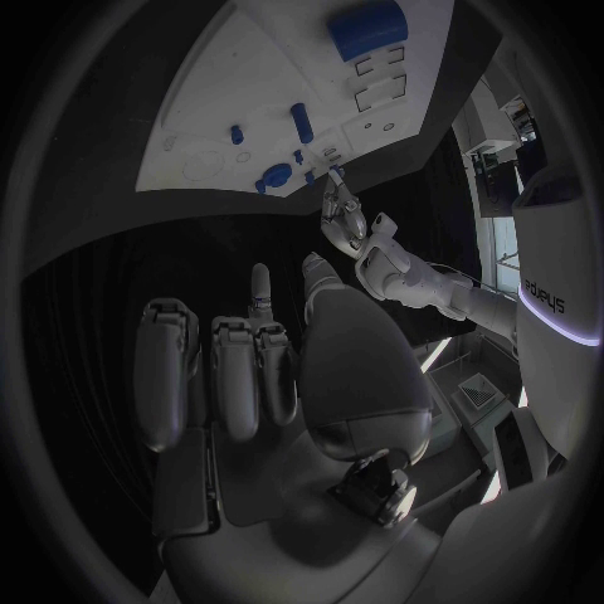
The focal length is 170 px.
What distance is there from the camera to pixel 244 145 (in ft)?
0.632

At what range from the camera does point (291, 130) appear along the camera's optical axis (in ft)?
0.601

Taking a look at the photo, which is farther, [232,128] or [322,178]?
[322,178]

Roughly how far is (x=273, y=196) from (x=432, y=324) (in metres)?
1.371

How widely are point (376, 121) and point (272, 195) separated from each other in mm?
299

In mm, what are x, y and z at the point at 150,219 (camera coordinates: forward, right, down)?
(233, -277, -123)

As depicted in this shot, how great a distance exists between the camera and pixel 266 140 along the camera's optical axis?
18.8cm

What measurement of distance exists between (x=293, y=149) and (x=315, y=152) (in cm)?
4.5

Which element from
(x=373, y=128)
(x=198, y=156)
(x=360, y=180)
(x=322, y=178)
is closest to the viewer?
(x=198, y=156)

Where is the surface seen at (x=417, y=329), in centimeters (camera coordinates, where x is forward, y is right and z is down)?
(114.5, 95.1, 17.8)

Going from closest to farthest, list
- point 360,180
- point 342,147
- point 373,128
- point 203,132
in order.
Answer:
point 203,132
point 373,128
point 342,147
point 360,180

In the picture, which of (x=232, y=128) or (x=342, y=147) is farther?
(x=342, y=147)

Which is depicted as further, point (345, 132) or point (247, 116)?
point (345, 132)

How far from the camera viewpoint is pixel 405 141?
295 mm

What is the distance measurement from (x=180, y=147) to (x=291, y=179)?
10.86 inches

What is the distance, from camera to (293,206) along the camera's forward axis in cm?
60.0

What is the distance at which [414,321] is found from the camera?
1.134m

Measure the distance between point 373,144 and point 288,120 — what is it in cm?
23.0

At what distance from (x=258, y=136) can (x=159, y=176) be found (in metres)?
0.142

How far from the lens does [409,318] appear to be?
44.88 inches

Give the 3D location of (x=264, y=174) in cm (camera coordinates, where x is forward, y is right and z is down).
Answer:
(29.3, -6.4, -19.9)

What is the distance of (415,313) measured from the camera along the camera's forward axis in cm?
111.3

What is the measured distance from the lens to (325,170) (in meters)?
0.379
